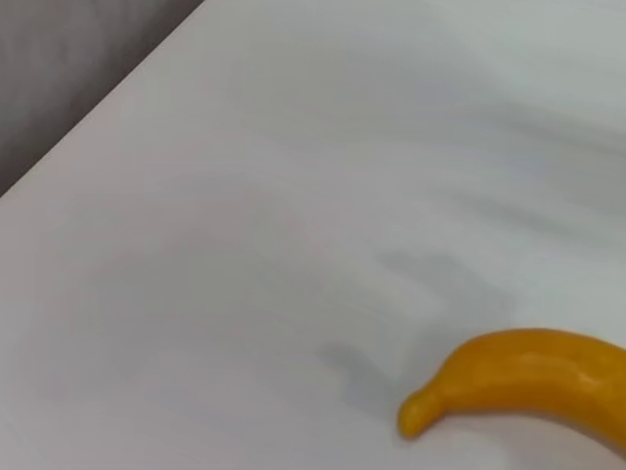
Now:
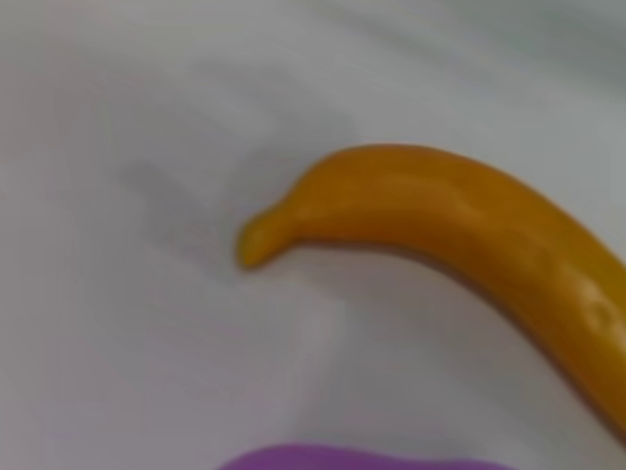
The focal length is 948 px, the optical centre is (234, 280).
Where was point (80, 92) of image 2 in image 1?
[270, 304]
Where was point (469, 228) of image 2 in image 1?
[588, 394]
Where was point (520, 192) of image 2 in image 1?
out of view
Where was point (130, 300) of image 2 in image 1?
[319, 468]
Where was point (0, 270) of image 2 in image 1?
[221, 451]
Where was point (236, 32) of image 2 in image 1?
[388, 241]
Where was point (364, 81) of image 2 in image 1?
[497, 271]
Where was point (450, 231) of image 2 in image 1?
[573, 397]
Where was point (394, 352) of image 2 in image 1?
out of view
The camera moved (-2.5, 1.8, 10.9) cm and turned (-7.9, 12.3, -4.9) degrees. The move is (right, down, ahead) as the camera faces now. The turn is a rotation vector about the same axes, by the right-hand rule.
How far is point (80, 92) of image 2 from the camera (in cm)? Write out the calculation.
Match in image 1: (270, 304)
Lens distortion: small
Corrected for the turn = (270, 304) rotated by (7.9, -12.3, 4.9) degrees = (68, 166)
Shift in y = 166 - 92 = 74 px
Pixels from centre = 166 - 280 = -114 px
Depth = (focal length * move down - pixels from centre * move ahead) / shift = (948 * 1.8 - (-114) * 10.9) / 74 = (1706.4 - (-1242.6)) / 74 = 2949 / 74 = 39.9 cm
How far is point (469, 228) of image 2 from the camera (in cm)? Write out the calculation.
Match in image 1: (588, 394)
Lens distortion: small
Corrected for the turn = (588, 394) rotated by (7.9, -12.3, 4.9) degrees = (363, 279)
Shift in x = 363 - 469 = -106 px
Pixels from centre = 363 - 234 = 129 px
Depth = (focal length * move right - pixels from centre * move ahead) / shift = (948 * (-2.5) - 129 * 10.9) / (-106) = (-2370 - 1406.1) / (-106) = -3776.1 / (-106) = 35.6 cm
